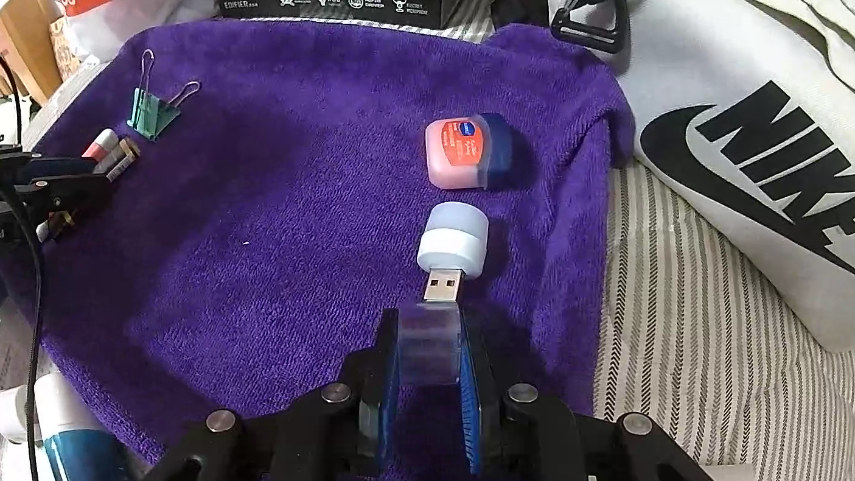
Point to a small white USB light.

(453,241)

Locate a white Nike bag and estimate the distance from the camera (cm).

(726,55), 9.5 cm

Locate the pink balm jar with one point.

(465,153)

